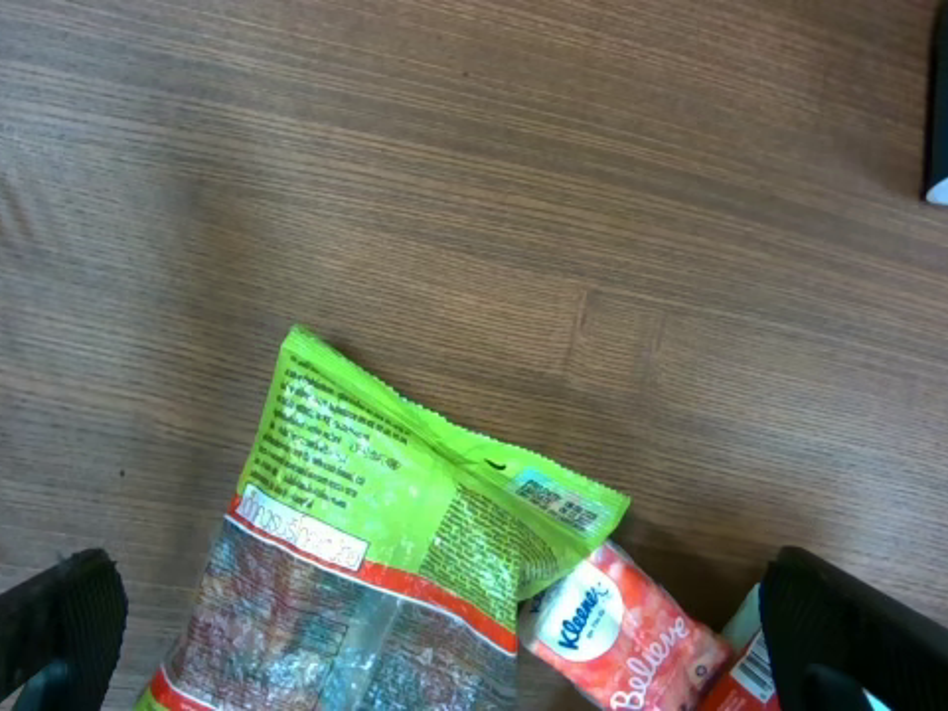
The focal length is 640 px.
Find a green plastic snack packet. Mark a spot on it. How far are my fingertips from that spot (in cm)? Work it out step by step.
Where the fingertips would meet: pixel (439, 583), depth ≈ 9.5 cm
Green plastic snack packet: pixel (407, 524), depth ≈ 22.2 cm
Ahead = object depth - fingertip depth = 22.2 - 9.5 = 12.7 cm
Right of the fingertips ≈ -1.2 cm
Down from the fingertips ≈ 2.4 cm
Straight-line distance = √(ahead² + right² + down²) = √(12.7² + (-1.2)² + 2.4²) = 13.0 cm
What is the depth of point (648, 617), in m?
0.245
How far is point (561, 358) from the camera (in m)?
0.275
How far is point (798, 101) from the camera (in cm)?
29.5
